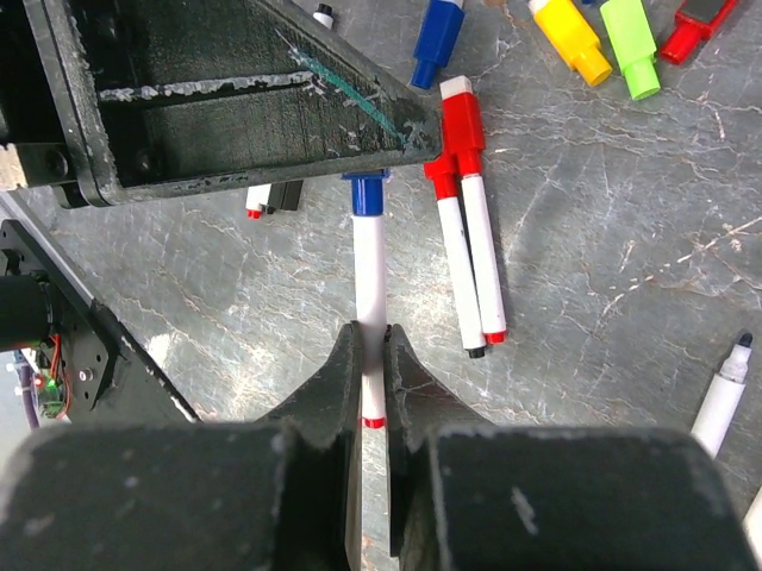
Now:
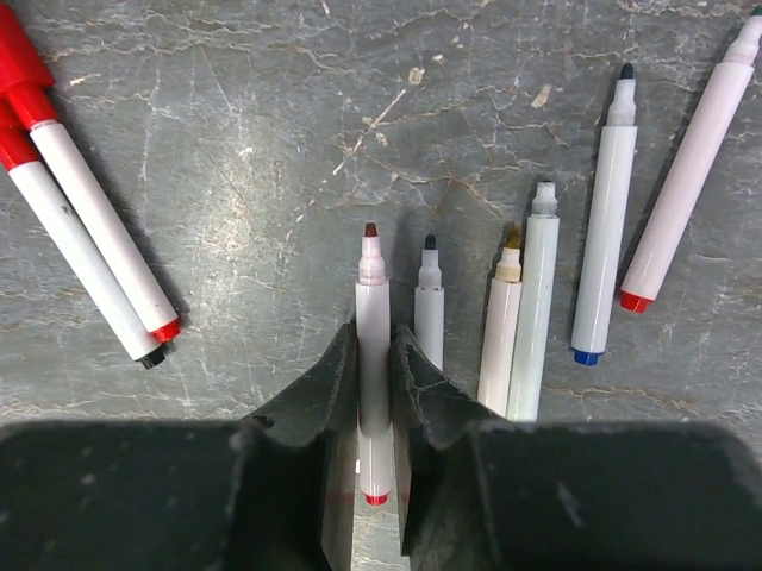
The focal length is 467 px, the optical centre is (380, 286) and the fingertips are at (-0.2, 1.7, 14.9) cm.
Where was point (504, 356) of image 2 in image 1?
out of view
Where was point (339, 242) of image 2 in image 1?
[662, 316]
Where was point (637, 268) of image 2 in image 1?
out of view
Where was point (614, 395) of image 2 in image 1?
out of view
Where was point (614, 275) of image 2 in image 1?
out of view
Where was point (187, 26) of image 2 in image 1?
[596, 128]
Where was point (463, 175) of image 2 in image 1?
out of view
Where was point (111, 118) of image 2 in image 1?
[514, 179]
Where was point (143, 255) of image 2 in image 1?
[499, 278]
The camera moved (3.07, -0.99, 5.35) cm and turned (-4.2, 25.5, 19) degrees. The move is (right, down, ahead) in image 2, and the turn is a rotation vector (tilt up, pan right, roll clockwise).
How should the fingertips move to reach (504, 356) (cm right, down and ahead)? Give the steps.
Match in image 1: out of view, so can't triangulate
Estimated depth ≈ 14.3 cm
Right of the camera = (x - centre x) × depth / focal length = (504 - 380) × 14.3 / 467 = 3.8 cm
Down from the camera = (y - centre y) × depth / focal length = (356 - 286) × 14.3 / 467 = 2.1 cm
From the fingertips = (right, down, depth) - fingertips = (3.8, 2.1, 14.3) - (-0.2, 1.7, 14.9) = (4.0, 0.4, -0.6) cm
Between the fingers? maybe
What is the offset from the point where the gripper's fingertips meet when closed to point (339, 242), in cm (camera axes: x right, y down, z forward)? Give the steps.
Match in image 1: (662, 316)
Lens distortion: small
With the camera's turn undone = (662, 316) rotated by (4.2, -25.5, -19) degrees = (420, 231)
Parallax in x = 420 - 339 = 81 px
Pixels from centre = 420 - 380 = 40 px
Depth = (focal length × move right - pixels from centre × move ahead) / parallax = (467 × 3.07 - 40 × 5.35) / 81 = (1433.69 - 214) / 81 = 1219.69 / 81 = 15.1 cm
Right of the camera = (x - centre x) × depth / focal length = (339 - 380) × 15.1 / 467 = -1.3 cm
Down from the camera = (y - centre y) × depth / focal length = (242 - 286) × 15.1 / 467 = -1.4 cm
From the fingertips = (right, down, depth) - fingertips = (-1.3, -1.4, 15.1) - (-0.2, 1.7, 14.9) = (-1.1, -3.1, 0.2) cm
Between the fingers? no
